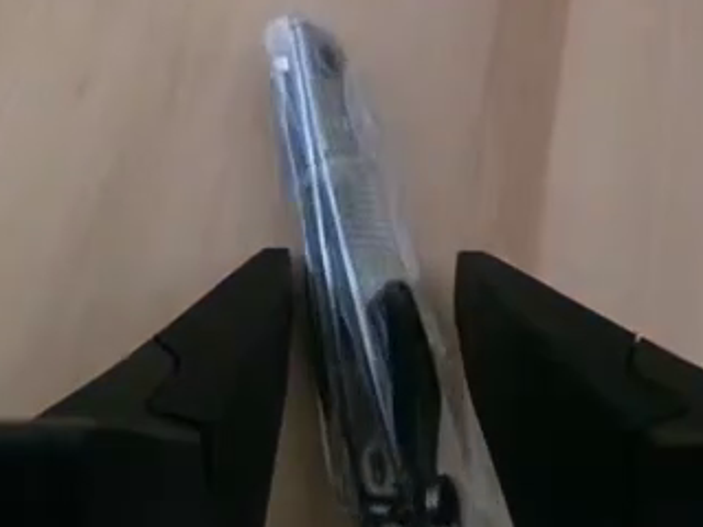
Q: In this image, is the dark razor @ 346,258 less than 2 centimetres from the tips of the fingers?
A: Yes
